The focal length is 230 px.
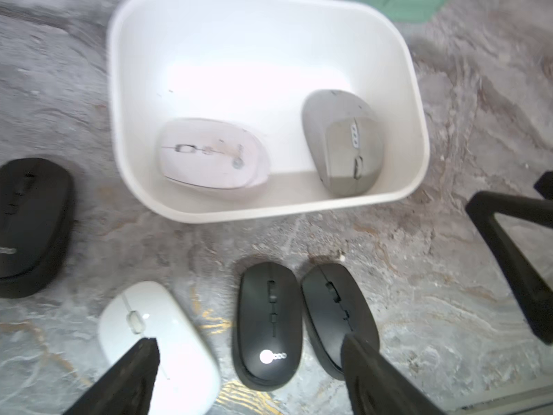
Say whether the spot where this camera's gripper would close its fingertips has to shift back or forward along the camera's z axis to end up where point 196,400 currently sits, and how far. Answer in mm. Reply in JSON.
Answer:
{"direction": "forward", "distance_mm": 69}

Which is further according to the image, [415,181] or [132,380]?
[415,181]

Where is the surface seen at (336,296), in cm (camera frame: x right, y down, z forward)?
(5.2, 7.5, 21.4)

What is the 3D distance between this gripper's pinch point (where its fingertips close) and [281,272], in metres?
0.116

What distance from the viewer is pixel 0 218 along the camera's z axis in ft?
0.445

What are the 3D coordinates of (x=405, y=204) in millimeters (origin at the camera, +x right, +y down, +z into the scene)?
(143, -2, 281)

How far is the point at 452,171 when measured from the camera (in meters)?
0.311

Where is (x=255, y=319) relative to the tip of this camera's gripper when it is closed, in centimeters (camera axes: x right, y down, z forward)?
(-0.7, 3.2, 9.0)

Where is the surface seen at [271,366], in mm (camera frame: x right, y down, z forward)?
(-5, 115, 179)

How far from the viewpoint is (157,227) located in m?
0.193

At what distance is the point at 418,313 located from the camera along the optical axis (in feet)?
0.871

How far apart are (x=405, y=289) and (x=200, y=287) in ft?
0.703

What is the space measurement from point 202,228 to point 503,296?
0.358m

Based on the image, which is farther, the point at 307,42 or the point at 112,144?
the point at 307,42

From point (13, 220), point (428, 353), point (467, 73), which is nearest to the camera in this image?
point (13, 220)

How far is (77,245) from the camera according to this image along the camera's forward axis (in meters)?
0.171

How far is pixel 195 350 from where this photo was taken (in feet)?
0.558

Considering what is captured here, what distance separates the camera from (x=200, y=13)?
17.9cm

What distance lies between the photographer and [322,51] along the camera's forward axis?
24.2 cm

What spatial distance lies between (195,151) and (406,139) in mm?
183

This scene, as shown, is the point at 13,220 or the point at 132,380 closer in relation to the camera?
the point at 132,380

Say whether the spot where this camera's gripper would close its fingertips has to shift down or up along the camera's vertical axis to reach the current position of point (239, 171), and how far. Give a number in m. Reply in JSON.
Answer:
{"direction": "up", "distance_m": 0.080}

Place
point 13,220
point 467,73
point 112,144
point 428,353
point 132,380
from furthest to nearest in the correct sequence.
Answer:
point 467,73 > point 428,353 > point 112,144 > point 13,220 > point 132,380

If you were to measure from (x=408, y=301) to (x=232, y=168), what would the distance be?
22.7 centimetres

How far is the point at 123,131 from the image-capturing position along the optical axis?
141 millimetres

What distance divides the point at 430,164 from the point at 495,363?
221 millimetres

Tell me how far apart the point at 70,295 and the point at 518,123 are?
1.823 ft
